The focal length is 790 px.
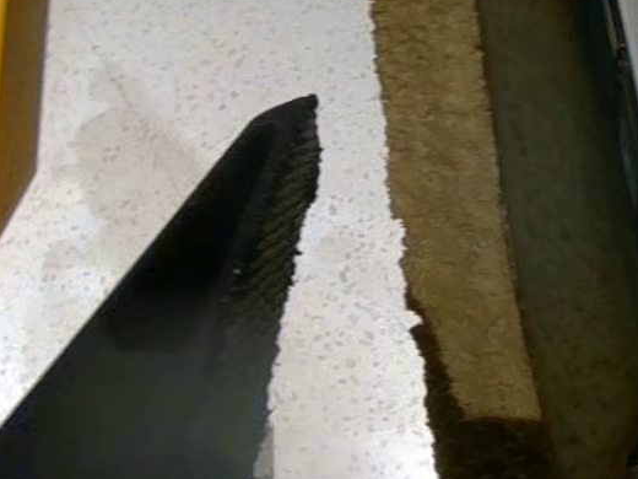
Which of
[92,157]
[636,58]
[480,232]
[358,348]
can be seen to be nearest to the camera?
[480,232]

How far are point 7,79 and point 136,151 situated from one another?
0.316ft

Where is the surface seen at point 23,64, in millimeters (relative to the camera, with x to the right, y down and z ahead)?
(-159, -98, 470)

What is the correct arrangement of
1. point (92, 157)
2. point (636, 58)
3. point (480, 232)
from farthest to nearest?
point (92, 157), point (636, 58), point (480, 232)

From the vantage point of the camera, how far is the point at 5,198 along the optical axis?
448mm

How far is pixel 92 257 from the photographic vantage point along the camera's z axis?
42.0 centimetres

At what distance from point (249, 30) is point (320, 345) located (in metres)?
0.174

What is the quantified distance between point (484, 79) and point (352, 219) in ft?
0.870

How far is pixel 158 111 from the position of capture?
43.2cm

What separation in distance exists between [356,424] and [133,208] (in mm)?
159

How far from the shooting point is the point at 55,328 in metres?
0.417

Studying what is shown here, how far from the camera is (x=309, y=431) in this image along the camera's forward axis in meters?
0.357

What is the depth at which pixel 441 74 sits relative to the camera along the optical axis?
0.378 ft

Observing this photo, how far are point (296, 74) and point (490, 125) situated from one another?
31.0 cm

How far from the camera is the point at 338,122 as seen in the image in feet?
1.297

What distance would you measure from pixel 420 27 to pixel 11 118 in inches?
15.26

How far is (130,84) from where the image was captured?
0.443m

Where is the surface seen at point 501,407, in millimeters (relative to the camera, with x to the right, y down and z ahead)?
(24, 22, 105)

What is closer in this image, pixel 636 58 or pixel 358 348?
pixel 636 58

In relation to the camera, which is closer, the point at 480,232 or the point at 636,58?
the point at 480,232

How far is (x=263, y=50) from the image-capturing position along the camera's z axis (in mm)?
421

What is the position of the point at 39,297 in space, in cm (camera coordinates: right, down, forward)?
(-13.2, 2.7, 42.4)
